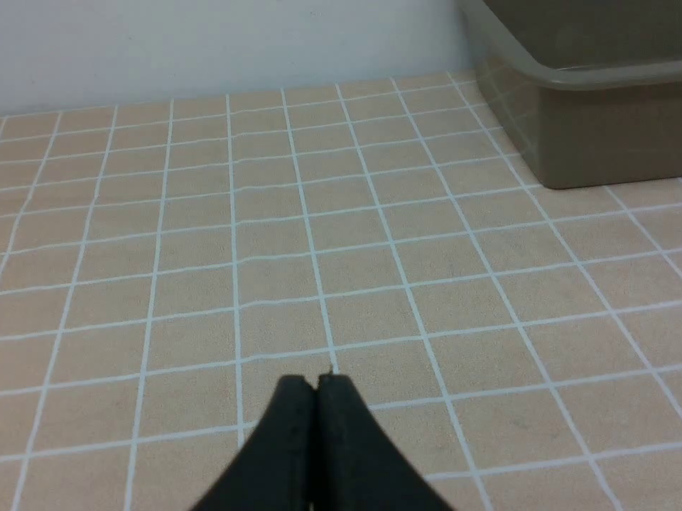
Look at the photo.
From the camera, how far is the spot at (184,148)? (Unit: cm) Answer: Its depth is about 48.2 centimeters.
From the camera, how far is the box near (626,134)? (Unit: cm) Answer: Its depth is about 38.3 centimeters.
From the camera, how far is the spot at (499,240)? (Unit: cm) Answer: Its depth is about 38.5 centimeters.
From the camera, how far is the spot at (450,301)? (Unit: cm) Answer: Its depth is about 34.6 centimeters.
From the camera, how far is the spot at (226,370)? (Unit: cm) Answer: Its depth is about 31.3 centimeters.
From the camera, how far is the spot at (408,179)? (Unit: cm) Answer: Its depth is about 43.7 centimeters.
